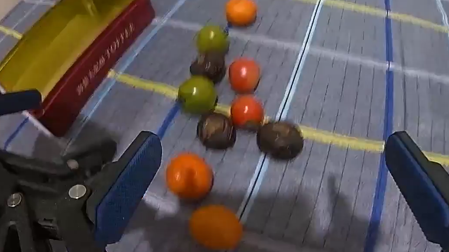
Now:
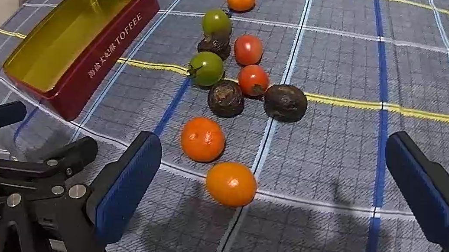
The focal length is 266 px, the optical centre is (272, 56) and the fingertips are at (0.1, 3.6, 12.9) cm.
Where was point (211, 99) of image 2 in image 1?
[200, 132]
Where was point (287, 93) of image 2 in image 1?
[282, 133]
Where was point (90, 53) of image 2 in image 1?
[82, 63]
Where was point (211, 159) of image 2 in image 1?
[196, 198]
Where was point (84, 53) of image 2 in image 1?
[76, 63]
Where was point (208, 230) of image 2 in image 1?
out of view
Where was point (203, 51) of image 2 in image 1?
[195, 75]
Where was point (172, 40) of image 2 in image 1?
[164, 56]
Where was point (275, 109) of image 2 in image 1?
[268, 149]
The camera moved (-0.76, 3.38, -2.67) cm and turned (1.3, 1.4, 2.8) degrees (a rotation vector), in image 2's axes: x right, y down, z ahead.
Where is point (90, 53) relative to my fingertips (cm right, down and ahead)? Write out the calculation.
Match in image 1: (82, 63)
Lens distortion: too large to triangulate
Depth by eye ~ 26.0 cm
Right of the camera ~ -21.4 cm
Down from the camera ~ -0.4 cm
Offset = (right, down, depth) - fingertips = (-21.4, -0.4, 26.0) - (0.1, 3.6, 12.9) = (-21.5, -4.0, 13.1) cm
Would closing now pinch that exact spot? no
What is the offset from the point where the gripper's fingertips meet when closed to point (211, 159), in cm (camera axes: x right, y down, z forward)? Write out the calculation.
Match in image 1: (196, 198)
Lens distortion: too large to triangulate
Depth by eye ~ 20.3 cm
Right of the camera ~ -5.0 cm
Down from the camera ~ 8.4 cm
Offset = (right, down, depth) - fingertips = (-5.0, 8.4, 20.3) - (0.1, 3.6, 12.9) = (-5.1, 4.8, 7.4) cm
Would closing now pinch that exact spot? no
